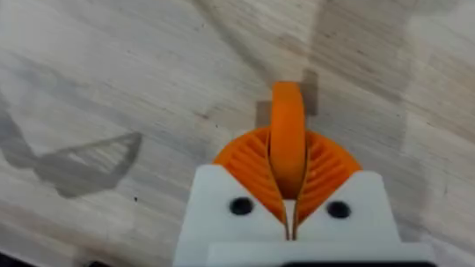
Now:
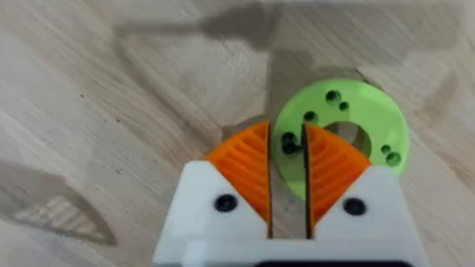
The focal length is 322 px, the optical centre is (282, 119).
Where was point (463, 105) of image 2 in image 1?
out of view
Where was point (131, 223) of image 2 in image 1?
[123, 53]
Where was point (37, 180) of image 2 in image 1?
[30, 34]
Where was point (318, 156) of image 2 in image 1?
moved
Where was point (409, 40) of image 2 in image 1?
out of view
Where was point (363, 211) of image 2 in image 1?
on the gripper
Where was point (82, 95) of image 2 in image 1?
out of view
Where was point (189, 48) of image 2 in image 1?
out of view
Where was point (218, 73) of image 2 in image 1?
out of view
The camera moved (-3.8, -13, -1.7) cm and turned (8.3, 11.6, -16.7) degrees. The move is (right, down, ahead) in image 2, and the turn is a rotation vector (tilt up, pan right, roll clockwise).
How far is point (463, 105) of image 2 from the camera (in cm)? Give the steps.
In image 1: out of view, so can't triangulate
Estimated depth ≈ 22.2 cm
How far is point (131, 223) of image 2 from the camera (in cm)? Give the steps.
In image 1: (123, 53)
Lens distortion: small
Without the rotation = (123, 53) rotated by (-8.3, -11.6, 16.7) degrees = (62, 38)
Parallax in y = 38 - 223 = -185 px
Pixels from centre = 38 - 119 = -81 px
Depth = (focal length * move down - pixels from centre * move ahead) / parallax = (322 * (-13) - (-81) * (-1.7)) / (-185) = (-4186 - 137.7) / (-185) = -4323.7 / (-185) = 23.4 cm
